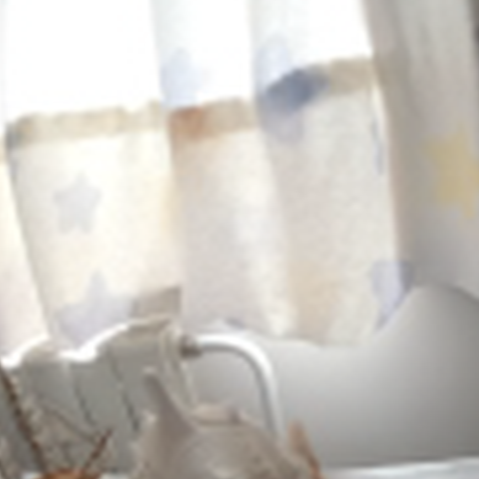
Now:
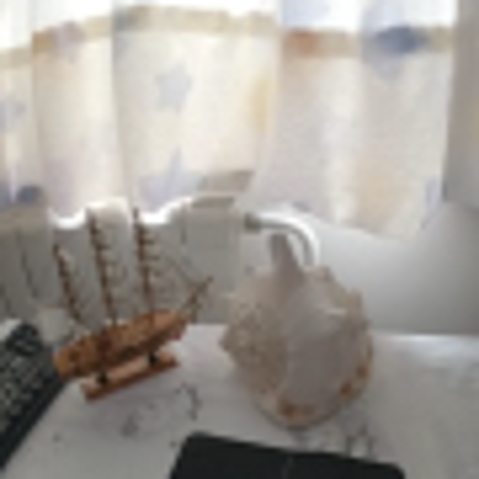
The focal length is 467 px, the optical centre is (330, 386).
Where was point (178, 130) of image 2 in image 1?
[92, 252]
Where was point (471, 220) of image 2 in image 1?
[449, 304]
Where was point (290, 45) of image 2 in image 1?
[176, 129]
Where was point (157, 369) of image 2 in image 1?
out of view
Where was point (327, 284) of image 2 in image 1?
[231, 429]
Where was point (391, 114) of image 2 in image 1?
[304, 188]
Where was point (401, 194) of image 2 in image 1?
[340, 288]
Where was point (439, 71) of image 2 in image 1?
[352, 119]
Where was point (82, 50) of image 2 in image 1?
out of view
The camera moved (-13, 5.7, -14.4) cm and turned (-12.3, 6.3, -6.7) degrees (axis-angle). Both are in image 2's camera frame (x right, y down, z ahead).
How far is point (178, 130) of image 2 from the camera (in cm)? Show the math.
In image 1: (92, 252)
Lens distortion: too large to triangulate
Depth by eye ~ 63.7 cm
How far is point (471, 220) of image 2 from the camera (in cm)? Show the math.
In image 1: (449, 304)
Lens distortion: too large to triangulate
Depth by eye ~ 80.9 cm
